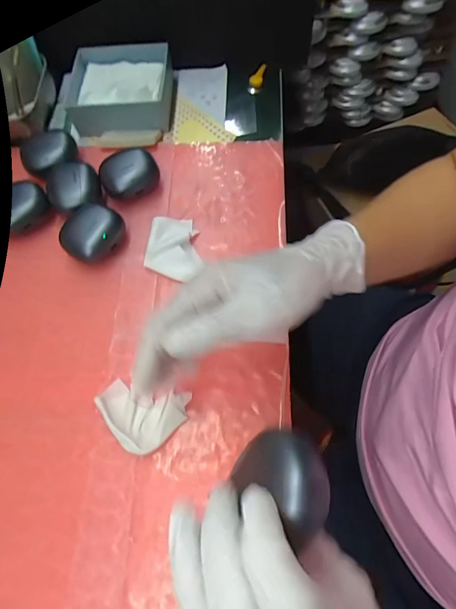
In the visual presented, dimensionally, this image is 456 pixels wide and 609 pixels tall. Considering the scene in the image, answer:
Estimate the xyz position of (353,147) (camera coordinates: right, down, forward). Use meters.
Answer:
(0.218, -0.273, 0.623)

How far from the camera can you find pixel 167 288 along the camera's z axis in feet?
1.072

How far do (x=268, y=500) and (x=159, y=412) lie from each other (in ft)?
0.507

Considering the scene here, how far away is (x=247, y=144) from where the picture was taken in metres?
0.393

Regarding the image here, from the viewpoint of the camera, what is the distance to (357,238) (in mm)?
243

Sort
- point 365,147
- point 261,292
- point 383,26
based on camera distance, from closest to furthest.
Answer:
point 261,292
point 365,147
point 383,26

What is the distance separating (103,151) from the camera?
1.305 feet

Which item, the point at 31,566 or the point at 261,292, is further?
the point at 31,566

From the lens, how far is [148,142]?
398 millimetres

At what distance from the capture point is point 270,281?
204 millimetres

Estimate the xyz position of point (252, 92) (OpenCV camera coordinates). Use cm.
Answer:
(3.0, -26.2, 44.4)

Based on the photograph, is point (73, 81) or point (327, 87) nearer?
point (73, 81)

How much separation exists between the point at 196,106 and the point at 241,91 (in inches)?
2.28

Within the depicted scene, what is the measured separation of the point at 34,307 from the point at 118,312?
0.079 meters

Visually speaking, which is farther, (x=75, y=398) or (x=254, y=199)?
(x=254, y=199)

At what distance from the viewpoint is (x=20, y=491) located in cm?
27.2

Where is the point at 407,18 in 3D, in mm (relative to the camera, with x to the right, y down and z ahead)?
(455, -723, 906)

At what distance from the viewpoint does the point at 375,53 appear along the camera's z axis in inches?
38.53

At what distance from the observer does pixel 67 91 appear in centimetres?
43.2

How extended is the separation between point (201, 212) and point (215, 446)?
221mm

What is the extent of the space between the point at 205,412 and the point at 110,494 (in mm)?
90

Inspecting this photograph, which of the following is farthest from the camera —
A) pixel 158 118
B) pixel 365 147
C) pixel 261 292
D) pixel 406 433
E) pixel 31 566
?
pixel 365 147

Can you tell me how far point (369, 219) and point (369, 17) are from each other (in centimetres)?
93.5
